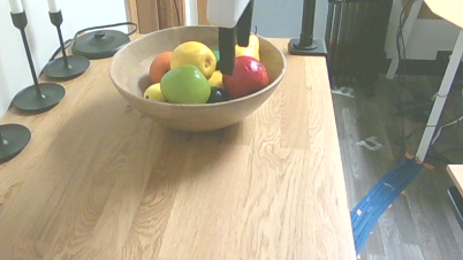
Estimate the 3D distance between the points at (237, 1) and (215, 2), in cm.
3.0
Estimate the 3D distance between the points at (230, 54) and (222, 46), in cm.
1.7
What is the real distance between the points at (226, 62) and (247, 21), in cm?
9.4
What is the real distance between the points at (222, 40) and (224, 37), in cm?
0.7
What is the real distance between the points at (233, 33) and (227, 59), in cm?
4.8
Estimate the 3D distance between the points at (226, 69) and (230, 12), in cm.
12.9
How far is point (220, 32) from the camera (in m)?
0.627
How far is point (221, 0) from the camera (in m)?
0.558
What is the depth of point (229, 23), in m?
0.571
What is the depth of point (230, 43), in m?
0.633
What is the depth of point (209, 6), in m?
0.568
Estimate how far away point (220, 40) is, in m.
0.637
